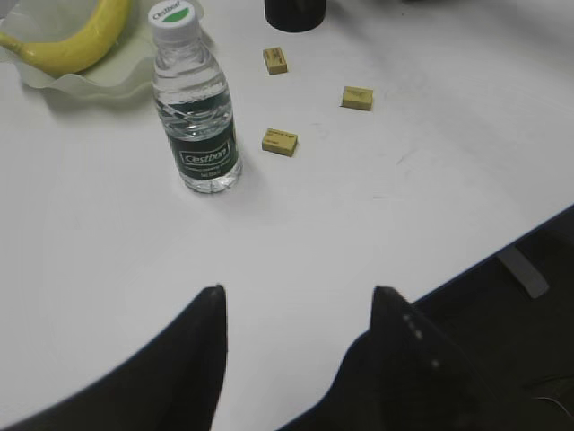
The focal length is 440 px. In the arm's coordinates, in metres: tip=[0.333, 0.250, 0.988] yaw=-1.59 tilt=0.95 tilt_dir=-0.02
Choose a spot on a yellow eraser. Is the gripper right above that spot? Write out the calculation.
Yellow eraser: at (282, 143)
Spot straight below the gripper: (288, 427)
Error right in the picture: about -0.008 m
Error up in the picture: about 0.249 m
Picture right, in the arm's axes = (cos(yaw), sin(yaw)) = (cos(-1.59), sin(-1.59)) = (-0.019, -1.000)
Picture up, in the arm's axes = (-sin(yaw), cos(yaw)) = (1.000, -0.019)
Move = error right * picture right + error up * picture up = -0.008 * (-0.019, -1.000) + 0.249 * (1.000, -0.019) = (0.249, 0.003) m
Target = tip + move = (0.333, 0.250) + (0.249, 0.003) = (0.582, 0.253) m
Distance to move = sqrt(0.249^2 + 0.003^2) = 0.249 m
Lined up (within 0.02 m)? 0.249 >= 0.02, so no
